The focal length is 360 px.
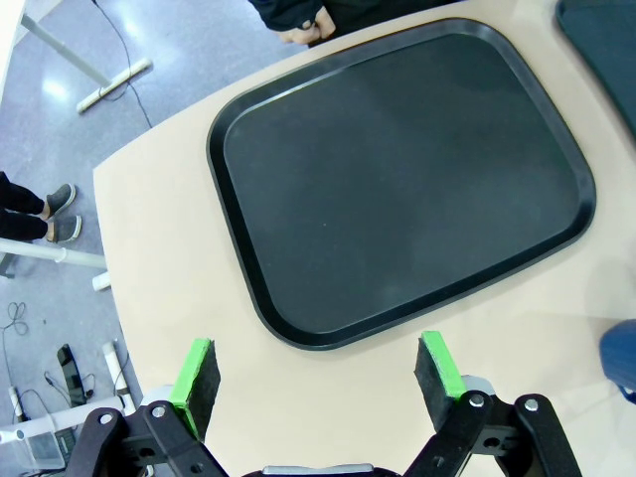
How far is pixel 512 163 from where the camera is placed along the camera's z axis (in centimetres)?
29.9

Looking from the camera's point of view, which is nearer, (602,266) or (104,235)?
(602,266)

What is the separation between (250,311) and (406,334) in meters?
0.142

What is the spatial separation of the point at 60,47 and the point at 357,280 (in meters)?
1.725

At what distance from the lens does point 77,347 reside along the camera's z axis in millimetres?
1357

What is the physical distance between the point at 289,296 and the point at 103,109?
5.888 feet

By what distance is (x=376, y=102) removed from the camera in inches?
13.04

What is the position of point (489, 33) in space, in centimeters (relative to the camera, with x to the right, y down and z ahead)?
(18.9, -23.2, 31.4)

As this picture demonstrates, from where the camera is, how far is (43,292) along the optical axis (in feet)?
4.749

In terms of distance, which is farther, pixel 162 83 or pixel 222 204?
pixel 162 83

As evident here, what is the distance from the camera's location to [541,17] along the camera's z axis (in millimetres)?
318

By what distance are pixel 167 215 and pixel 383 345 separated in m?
0.251

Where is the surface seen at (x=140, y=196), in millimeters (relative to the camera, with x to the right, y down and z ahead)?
(-197, -54, 367)

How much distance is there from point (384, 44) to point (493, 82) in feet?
0.397

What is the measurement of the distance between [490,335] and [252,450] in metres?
0.245

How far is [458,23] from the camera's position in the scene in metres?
0.324

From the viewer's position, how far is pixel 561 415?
0.845 feet

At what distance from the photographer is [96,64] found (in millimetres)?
1629

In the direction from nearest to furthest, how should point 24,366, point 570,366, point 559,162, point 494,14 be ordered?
point 570,366 < point 559,162 < point 494,14 < point 24,366

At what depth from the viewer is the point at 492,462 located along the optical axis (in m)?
0.264

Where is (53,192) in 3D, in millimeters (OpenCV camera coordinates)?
(-1402, -280, 1538)

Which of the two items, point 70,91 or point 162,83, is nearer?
point 162,83

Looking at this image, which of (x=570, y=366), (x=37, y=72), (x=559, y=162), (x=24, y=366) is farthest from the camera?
(x=37, y=72)
